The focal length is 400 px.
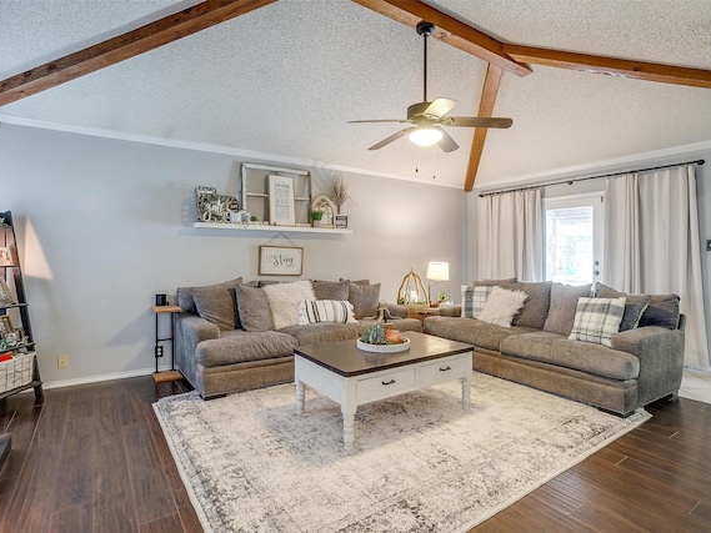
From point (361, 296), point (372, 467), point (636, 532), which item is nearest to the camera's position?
point (636, 532)

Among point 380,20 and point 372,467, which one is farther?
point 380,20

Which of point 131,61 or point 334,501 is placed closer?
point 334,501

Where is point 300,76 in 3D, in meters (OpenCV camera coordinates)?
(-0.51, -1.78, 3.71)

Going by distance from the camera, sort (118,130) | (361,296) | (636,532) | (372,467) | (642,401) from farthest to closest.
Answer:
(361,296) > (118,130) > (642,401) > (372,467) > (636,532)

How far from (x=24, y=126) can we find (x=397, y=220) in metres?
4.46

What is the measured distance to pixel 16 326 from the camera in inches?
144

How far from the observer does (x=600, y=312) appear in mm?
3549

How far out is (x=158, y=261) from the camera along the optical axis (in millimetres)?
4302

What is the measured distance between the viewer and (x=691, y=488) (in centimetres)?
211

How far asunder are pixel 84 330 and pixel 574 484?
429cm

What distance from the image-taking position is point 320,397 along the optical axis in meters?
3.44

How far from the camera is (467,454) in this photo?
244cm

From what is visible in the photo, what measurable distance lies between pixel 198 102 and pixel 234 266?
71.7 inches

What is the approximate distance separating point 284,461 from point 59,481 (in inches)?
47.9

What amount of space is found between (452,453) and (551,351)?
157cm

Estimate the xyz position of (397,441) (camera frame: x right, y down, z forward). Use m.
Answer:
(0.28, 1.16, 2.63)

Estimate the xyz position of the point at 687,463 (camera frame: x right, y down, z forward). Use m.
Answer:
(2.00, 1.19, 2.35)

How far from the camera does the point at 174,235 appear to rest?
4390 millimetres

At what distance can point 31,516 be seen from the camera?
1912 millimetres

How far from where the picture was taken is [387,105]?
4300mm

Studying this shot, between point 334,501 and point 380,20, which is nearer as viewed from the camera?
point 334,501

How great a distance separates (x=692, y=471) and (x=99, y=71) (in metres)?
5.04
